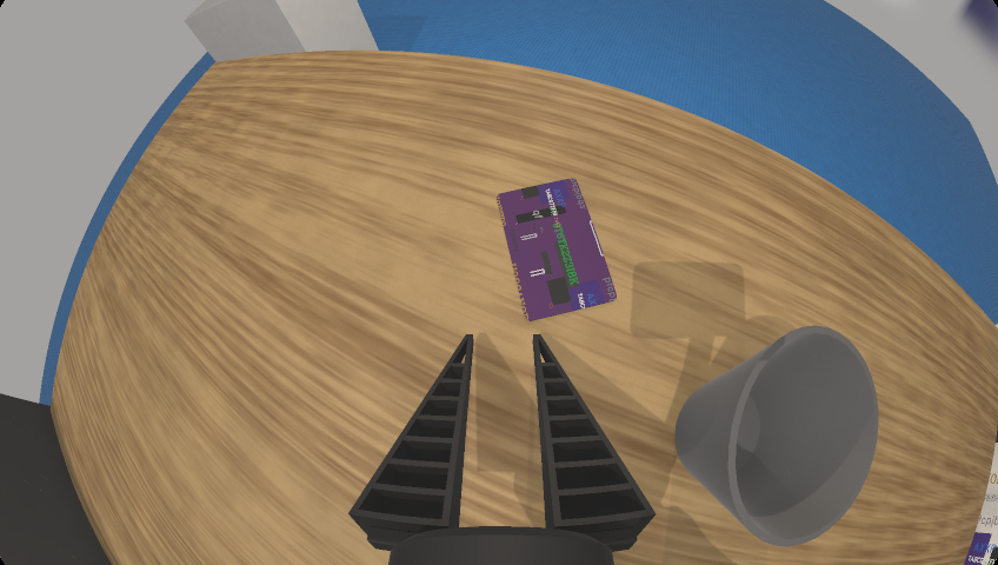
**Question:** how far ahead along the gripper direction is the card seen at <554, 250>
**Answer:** 0.044 meters

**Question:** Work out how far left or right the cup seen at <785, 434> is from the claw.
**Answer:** 0.149 meters right

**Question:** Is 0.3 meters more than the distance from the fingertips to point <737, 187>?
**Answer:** yes

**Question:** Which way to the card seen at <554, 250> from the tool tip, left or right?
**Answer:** right

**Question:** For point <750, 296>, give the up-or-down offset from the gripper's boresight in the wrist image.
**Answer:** 0.019 meters up

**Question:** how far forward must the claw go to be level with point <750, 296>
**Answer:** 0.011 meters

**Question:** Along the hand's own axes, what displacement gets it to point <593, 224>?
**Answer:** 0.055 meters right, 0.044 meters up, 0.056 meters forward

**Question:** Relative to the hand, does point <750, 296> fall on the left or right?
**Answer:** right

